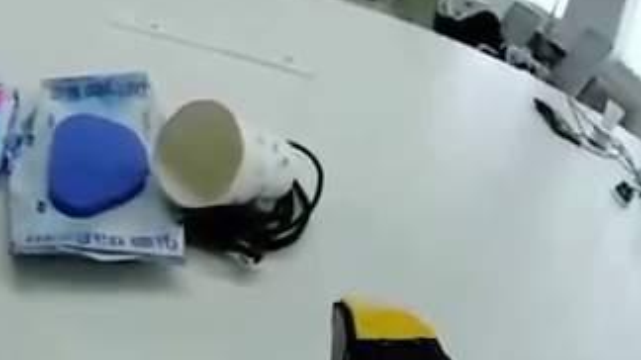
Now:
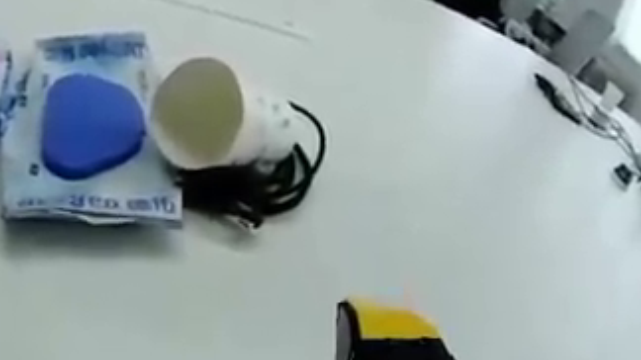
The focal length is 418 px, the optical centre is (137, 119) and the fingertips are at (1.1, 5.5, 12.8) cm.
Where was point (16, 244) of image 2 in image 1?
[24, 279]
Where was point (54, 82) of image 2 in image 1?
[60, 121]
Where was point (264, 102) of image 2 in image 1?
[263, 141]
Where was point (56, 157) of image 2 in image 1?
[62, 195]
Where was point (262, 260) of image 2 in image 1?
[263, 294]
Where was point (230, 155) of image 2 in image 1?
[230, 194]
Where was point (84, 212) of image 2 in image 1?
[90, 249]
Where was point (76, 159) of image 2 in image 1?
[82, 197]
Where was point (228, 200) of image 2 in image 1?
[229, 237]
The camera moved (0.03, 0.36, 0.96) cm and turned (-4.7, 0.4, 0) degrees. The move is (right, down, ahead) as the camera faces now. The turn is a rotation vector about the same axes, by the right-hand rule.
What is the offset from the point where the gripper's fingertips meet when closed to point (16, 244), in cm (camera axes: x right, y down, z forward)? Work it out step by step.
In image 1: (24, 279)
Lens distortion: too large to triangulate
Depth by eye ≈ 22.5 cm
Right of the camera ≈ -6.9 cm
Down from the camera ≈ 7.1 cm
From the fingertips = (right, down, depth) − fingertips = (-6.9, 7.1, 22.5) − (1.1, 5.5, 12.8) = (-8.0, 1.6, 9.7) cm
Between the fingers? no
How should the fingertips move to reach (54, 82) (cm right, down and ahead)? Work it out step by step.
In image 1: (60, 121)
Lens distortion: small
Corrected for the turn = (60, 121) rotated by (4.7, -0.4, 0) degrees = (57, 87)
Shift in y = 87 − 82 = 5 px, too small to triangulate
Depth by eye ≈ 34.0 cm
Right of the camera ≈ -6.9 cm
Down from the camera ≈ -3.1 cm
From the fingertips = (right, down, depth) − fingertips = (-6.9, -3.1, 34.0) − (1.1, 5.5, 12.8) = (-8.0, -8.6, 21.2) cm
Between the fingers? no
